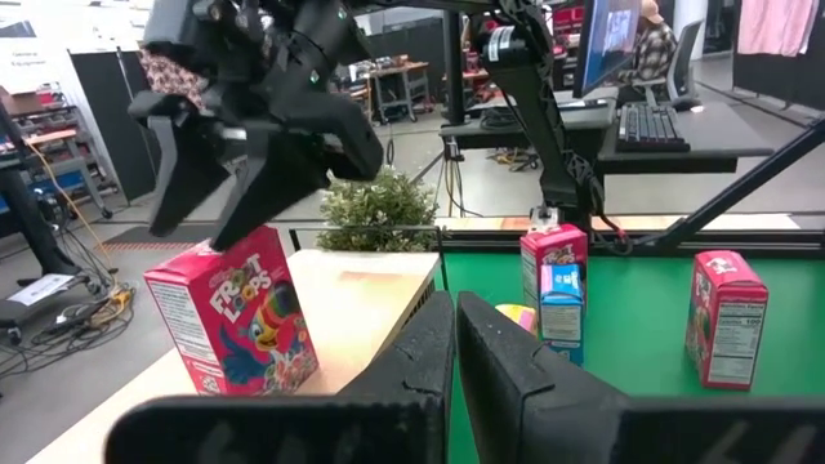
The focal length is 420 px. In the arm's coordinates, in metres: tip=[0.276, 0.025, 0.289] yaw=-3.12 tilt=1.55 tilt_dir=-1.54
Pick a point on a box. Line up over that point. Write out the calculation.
Box: at (239, 321)
Where the gripper would land: below the image
Error right in the image: about -0.135 m
Error up in the image: about 0.135 m
Image right, in the arm's axes = (cos(yaw), sin(yaw)) = (cos(-3.12), sin(-3.12)) = (-1.000, -0.022)
Image up, in the arm's axes = (-sin(yaw), cos(yaw)) = (0.022, -1.000)
Move = error right * image right + error up * image up = -0.135 * (-1.000, -0.022) + 0.135 * (0.022, -1.000) = (0.138, -0.132) m
Target = tip + move = (0.276, 0.025) + (0.138, -0.132) = (0.414, -0.107) m
Distance to move = sqrt(0.138^2 + (-0.132)^2) = 0.191 m
Already lined up (within 0.02 m)? 0.191 >= 0.02, so no
